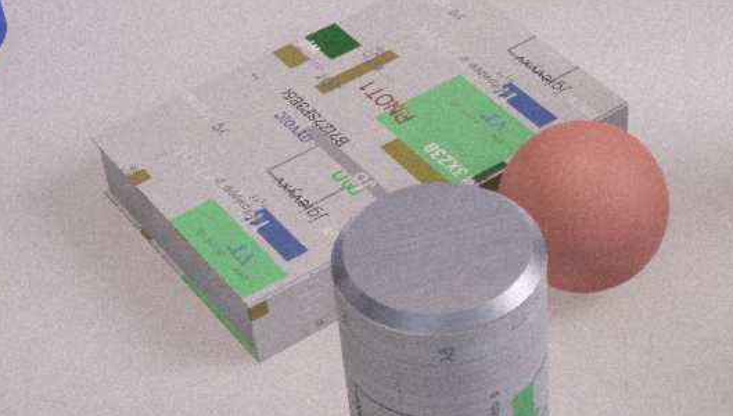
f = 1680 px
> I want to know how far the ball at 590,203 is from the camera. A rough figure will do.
~62 centimetres
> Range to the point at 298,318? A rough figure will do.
~65 centimetres
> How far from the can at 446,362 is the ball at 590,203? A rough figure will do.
~14 centimetres
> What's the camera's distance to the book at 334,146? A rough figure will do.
~69 centimetres
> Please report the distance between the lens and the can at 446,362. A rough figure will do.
~50 centimetres
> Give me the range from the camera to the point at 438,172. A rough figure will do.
~67 centimetres
